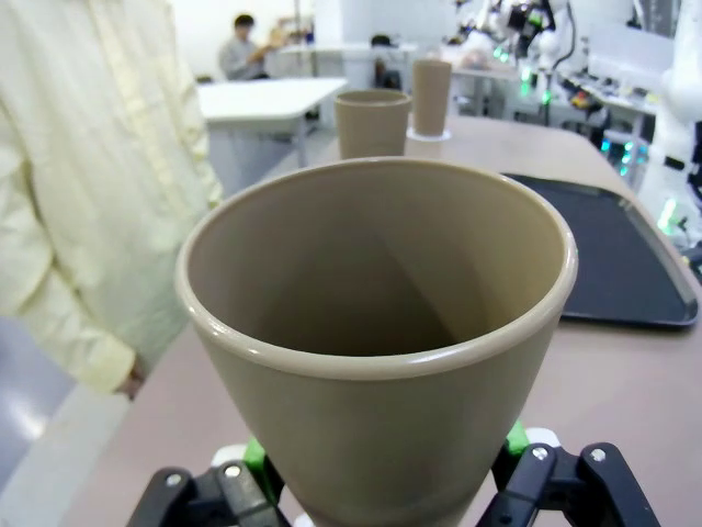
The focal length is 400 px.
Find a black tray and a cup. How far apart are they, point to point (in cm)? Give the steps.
Black tray: pixel (630, 282), depth ≈ 38.8 cm
Cup: pixel (371, 115), depth ≈ 38.8 cm
Offset in the image plane ≈ 35.0 cm
Depth offset = 38.8 − 38.8 = 0.0 cm
Straight-line distance = √(offset in the image plane² + depth offset²) = √(35.0² + 0.0²) = 35.0 cm
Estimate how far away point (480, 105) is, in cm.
332.1
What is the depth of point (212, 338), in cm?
6.3
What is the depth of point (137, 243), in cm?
51.6
